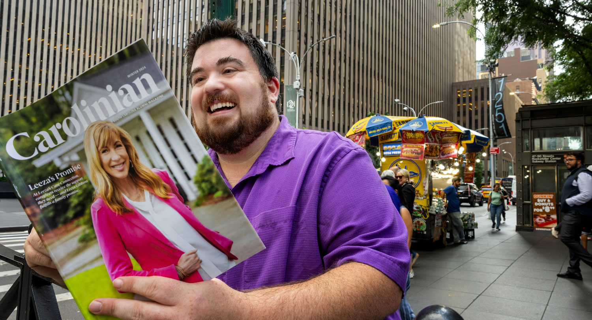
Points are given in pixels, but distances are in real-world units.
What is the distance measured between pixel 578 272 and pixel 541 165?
24.9 feet

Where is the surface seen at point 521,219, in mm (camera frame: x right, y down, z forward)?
(8420, 2236, 13766)

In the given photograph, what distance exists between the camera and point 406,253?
99 centimetres

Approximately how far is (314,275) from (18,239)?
42.7 ft

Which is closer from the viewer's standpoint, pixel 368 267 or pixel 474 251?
pixel 368 267

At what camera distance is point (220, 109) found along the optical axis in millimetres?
1219

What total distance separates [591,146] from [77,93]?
1542 centimetres

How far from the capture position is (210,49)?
1242 mm

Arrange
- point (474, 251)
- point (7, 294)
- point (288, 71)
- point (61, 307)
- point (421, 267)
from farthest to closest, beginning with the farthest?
point (288, 71) > point (474, 251) > point (421, 267) > point (61, 307) > point (7, 294)

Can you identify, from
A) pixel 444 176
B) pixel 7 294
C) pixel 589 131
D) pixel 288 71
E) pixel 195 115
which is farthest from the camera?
pixel 288 71

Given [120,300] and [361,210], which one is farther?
[361,210]

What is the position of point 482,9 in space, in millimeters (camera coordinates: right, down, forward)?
(5770, -4653, 11430)

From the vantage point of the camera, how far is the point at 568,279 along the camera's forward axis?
6.71 meters

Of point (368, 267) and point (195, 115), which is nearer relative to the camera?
point (368, 267)

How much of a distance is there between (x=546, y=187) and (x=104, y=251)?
1536 centimetres

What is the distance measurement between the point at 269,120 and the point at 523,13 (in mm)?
11971

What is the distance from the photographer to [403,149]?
10.7m

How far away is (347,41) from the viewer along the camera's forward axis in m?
54.7

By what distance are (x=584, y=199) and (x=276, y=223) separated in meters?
7.28

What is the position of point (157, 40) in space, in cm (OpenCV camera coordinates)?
(-2234, -1931, 5966)

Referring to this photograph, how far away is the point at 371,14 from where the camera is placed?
61.6 metres

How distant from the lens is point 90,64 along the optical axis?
66688 mm

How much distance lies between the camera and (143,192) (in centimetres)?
81
